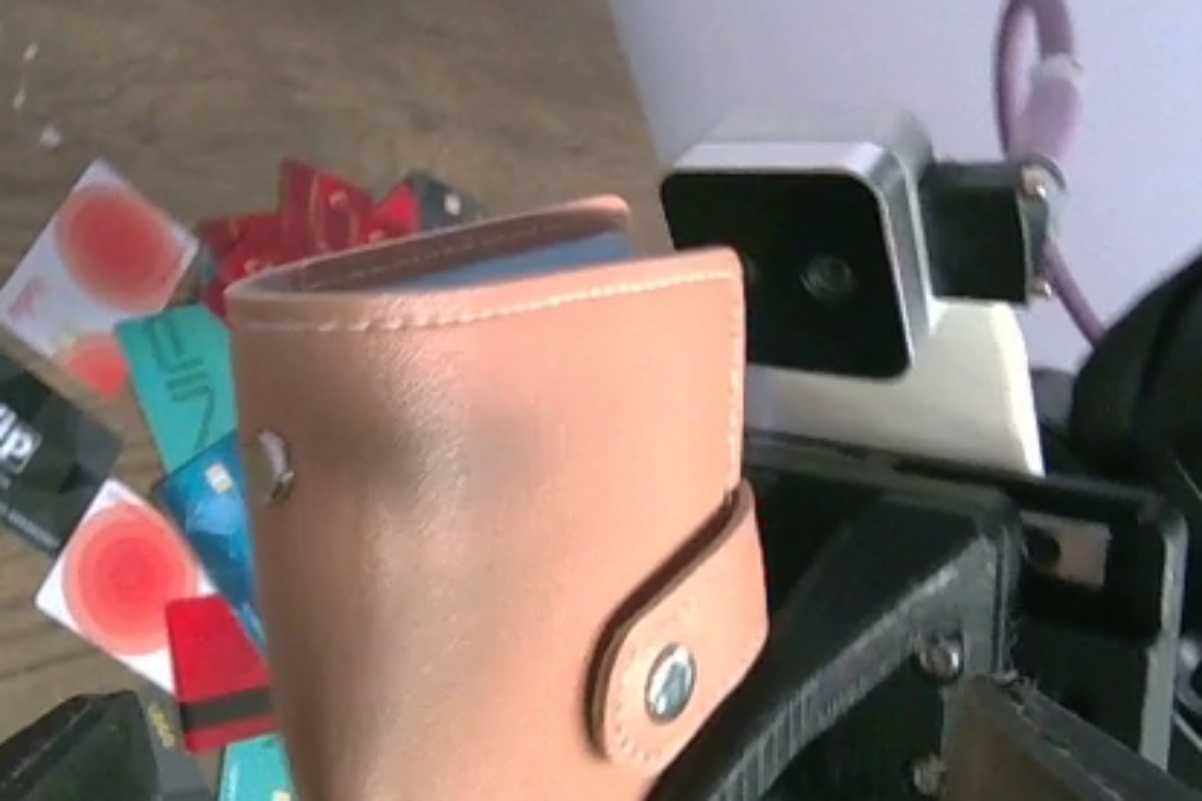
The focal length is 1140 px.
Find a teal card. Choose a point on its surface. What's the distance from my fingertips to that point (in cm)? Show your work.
Where the fingertips would meet: pixel (553, 755), depth ≈ 9.5 cm
Teal card: pixel (175, 352), depth ≈ 45.0 cm
Ahead = object depth - fingertip depth = 45.0 - 9.5 = 35.5 cm
Right of the fingertips ≈ -14.7 cm
Down from the fingertips ≈ -3.0 cm
Distance = √(ahead² + right² + down²) = √(35.5² + (-14.7)² + (-3.0)²) = 38.5 cm
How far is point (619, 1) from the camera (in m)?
0.913
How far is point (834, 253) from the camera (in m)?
0.187
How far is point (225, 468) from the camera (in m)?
0.448
